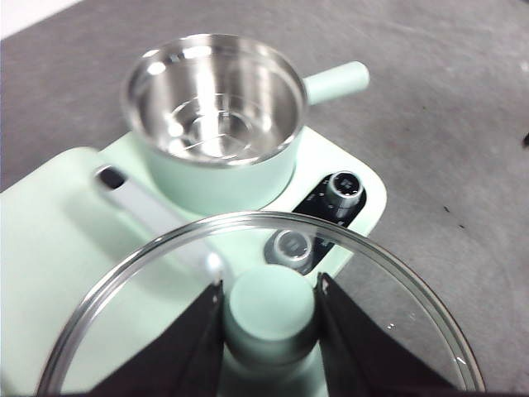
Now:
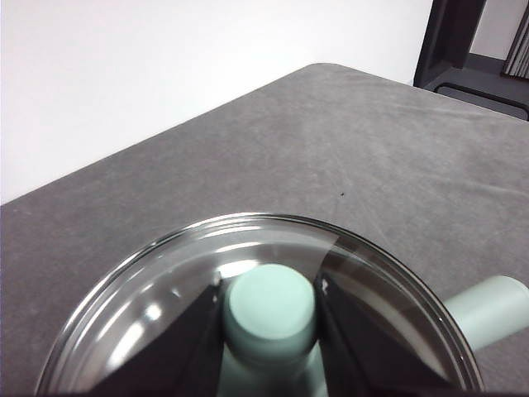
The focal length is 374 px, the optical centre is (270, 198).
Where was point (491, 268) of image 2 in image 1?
[384, 83]
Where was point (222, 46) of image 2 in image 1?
out of view
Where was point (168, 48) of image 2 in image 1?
out of view
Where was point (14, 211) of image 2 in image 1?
[36, 35]
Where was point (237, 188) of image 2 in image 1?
[209, 23]
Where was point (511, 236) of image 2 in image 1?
[407, 63]
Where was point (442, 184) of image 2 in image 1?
[370, 25]
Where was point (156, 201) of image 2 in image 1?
[145, 30]
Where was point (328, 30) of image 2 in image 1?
out of view
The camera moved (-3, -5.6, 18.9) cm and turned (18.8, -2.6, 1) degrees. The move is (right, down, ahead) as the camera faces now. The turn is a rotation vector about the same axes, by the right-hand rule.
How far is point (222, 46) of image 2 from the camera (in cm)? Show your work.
Match in image 1: out of view, so can't triangulate
Depth ≈ 59.4 cm
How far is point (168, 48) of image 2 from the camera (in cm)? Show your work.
Match in image 1: out of view, so can't triangulate
Depth ≈ 51.9 cm
